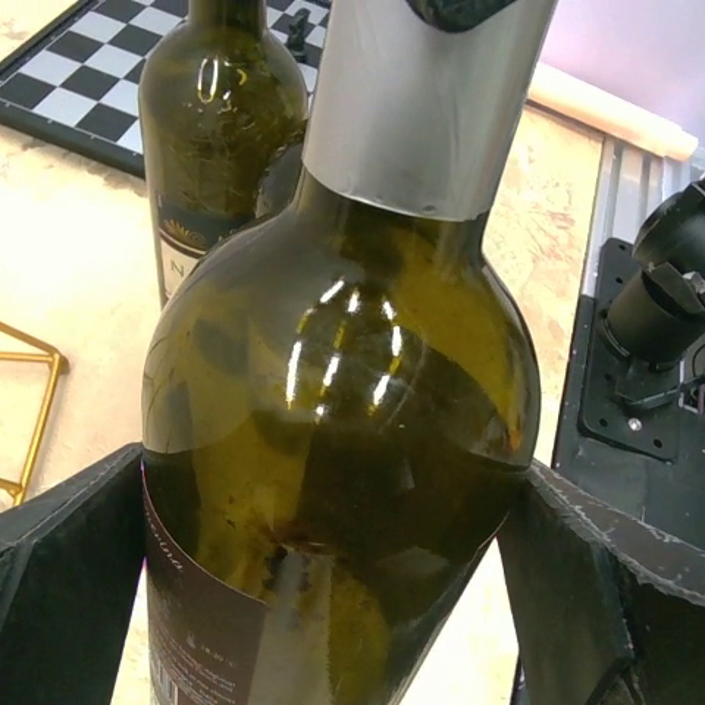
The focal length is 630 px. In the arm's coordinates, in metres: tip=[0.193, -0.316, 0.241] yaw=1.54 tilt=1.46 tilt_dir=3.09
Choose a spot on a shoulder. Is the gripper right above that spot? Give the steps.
Shoulder: pixel (341, 426)
Spot straight below the gripper: (322, 461)
Error right in the picture ≈ -0.002 m
Error up in the picture ≈ -0.019 m (measured in the arm's xy plane; from this camera angle, the point appears above the landing spot)
Picture right, in the arm's axes = (cos(yaw), sin(yaw)) = (cos(1.54), sin(1.54)) = (0.031, 1.000)
Picture up, in the arm's axes = (-sin(yaw), cos(yaw)) = (-1.000, 0.031)
Move = error right × picture right + error up × picture up = -0.002 × (0.031, 1.000) + (-0.019) × (-1.000, 0.031) = (0.019, -0.003) m
New position = tip + move = (0.193, -0.316) + (0.019, -0.003) = (0.212, -0.319) m
Length of the move = √(0.019² + (-0.003)²) = 0.019 m
Lined up (within 0.02 m)? 0.019 < 0.02, so yes
